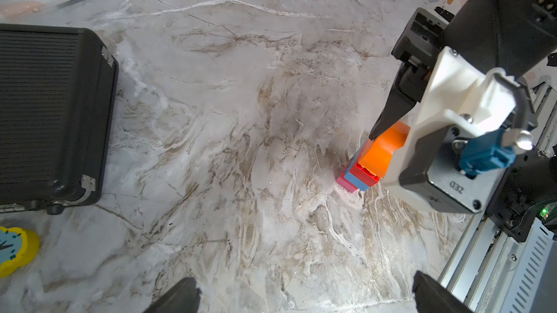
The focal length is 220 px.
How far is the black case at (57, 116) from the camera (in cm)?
24.8
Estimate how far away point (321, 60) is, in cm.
42.7
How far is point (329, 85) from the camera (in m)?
0.409
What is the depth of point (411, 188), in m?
0.111
